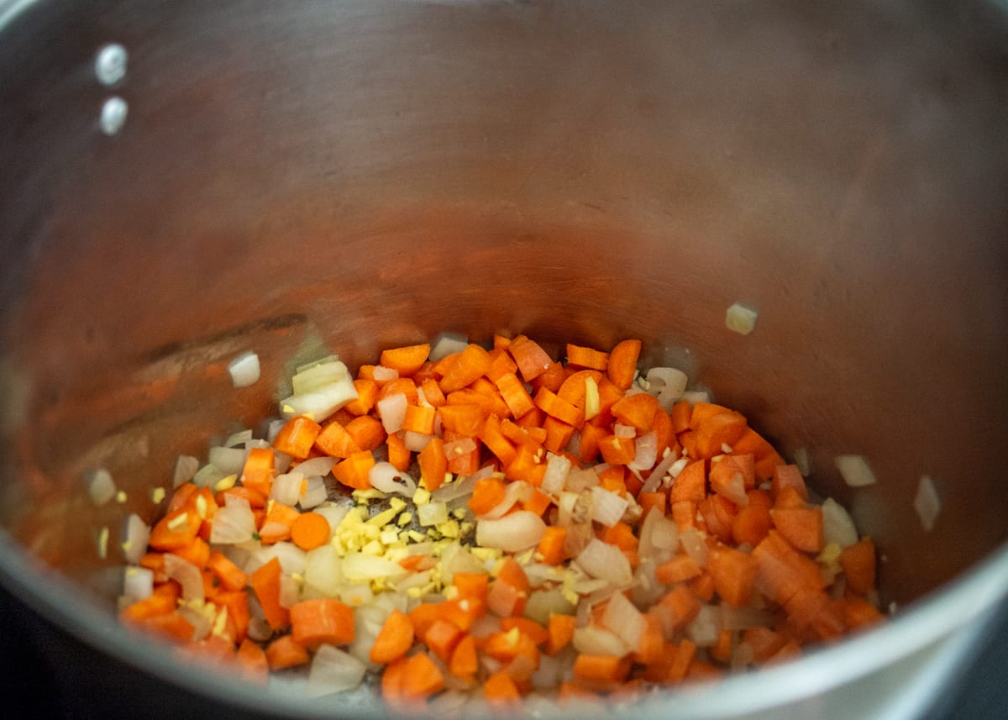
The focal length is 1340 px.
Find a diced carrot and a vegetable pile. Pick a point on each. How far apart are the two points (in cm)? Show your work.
Diced carrot: pixel (270, 594), depth ≈ 41.3 cm
Vegetable pile: pixel (496, 534), depth ≈ 43.0 cm
Gap across the image ≈ 7.2 cm
Depth gap = 43.0 - 41.3 = 1.7 cm
Distance = √(gap across the image² + depth gap²) = √(7.2² + 1.7²) = 7.4 cm
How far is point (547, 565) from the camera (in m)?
0.426
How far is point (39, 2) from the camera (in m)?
0.350
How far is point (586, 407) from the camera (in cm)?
46.0
